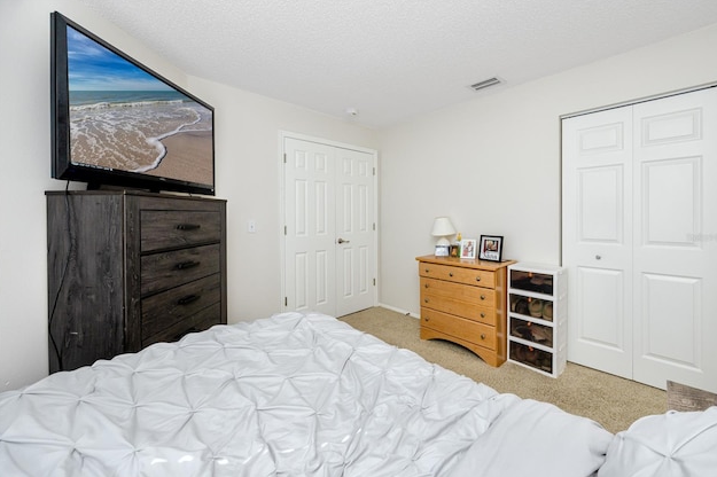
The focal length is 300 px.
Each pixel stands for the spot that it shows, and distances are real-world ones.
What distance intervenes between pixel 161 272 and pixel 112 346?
16.2 inches

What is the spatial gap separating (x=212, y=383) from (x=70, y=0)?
2219 mm

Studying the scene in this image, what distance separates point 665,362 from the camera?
7.00ft

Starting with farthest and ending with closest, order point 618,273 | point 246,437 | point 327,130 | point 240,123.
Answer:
point 327,130
point 240,123
point 618,273
point 246,437

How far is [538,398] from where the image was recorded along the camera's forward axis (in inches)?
82.3

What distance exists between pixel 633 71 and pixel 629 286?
62.6 inches

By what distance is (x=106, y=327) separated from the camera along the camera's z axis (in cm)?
146

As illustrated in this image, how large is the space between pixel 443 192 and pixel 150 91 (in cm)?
276

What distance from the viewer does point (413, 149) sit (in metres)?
3.69

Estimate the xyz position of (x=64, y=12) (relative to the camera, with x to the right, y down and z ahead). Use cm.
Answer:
(-160, -123, 163)

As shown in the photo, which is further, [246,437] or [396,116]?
[396,116]

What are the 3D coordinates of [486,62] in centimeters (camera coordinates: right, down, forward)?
(102, -140, 236)

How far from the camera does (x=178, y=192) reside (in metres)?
2.20

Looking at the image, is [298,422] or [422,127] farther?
[422,127]

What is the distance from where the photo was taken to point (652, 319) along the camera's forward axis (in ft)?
7.16

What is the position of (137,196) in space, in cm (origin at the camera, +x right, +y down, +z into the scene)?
(-112, -21, 152)

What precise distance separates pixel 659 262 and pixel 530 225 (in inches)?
34.8

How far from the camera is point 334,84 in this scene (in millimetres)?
2733

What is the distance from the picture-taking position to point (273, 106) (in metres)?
3.10

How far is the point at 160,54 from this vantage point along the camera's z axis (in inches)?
88.4

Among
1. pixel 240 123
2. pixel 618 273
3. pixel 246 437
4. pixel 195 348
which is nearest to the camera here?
pixel 246 437

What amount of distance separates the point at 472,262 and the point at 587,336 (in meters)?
1.08

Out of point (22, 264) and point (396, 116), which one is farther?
point (396, 116)
